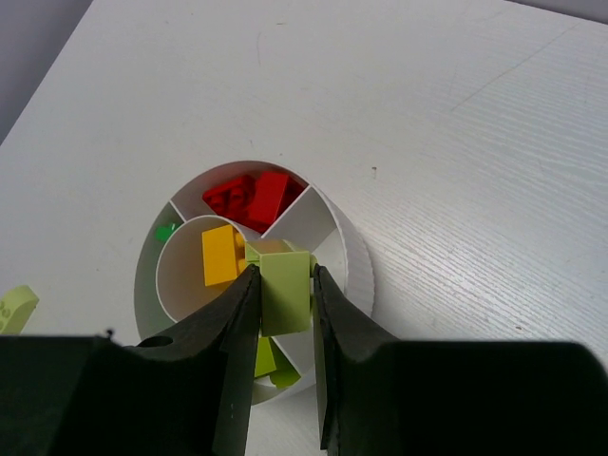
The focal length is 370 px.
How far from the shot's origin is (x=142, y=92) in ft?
1.436

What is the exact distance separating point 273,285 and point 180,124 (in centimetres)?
31.9

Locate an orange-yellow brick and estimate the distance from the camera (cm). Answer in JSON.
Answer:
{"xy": [220, 256], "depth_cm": 20.1}

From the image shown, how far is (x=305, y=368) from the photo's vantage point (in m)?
0.191

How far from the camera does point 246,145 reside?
0.358 m

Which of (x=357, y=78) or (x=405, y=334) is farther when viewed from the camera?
(x=357, y=78)

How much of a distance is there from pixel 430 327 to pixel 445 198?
94 millimetres

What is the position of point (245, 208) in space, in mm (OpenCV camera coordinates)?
(-38, -16, 241)

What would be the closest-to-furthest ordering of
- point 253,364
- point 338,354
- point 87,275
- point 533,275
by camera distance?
1. point 338,354
2. point 253,364
3. point 533,275
4. point 87,275

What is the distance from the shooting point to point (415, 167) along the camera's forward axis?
0.289 metres

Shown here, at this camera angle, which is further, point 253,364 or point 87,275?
point 87,275

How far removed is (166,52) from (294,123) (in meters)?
0.212

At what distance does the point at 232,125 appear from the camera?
1.217ft

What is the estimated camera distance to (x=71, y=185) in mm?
448

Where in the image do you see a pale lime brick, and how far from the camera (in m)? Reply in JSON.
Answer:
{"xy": [285, 296], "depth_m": 0.140}

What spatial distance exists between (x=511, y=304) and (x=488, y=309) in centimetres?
1.4

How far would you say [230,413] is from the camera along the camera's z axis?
8.4 cm

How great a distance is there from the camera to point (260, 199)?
8.92 inches

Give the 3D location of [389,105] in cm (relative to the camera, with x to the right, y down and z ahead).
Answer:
(7.1, -10.7, 30.9)
